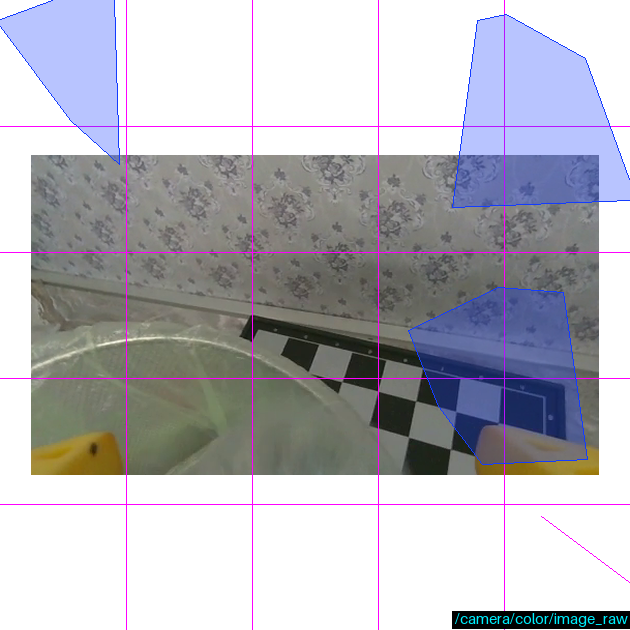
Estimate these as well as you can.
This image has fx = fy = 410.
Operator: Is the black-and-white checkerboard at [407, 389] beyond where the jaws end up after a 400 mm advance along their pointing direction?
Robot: No.
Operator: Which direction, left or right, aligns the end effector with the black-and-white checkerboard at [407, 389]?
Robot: Right.
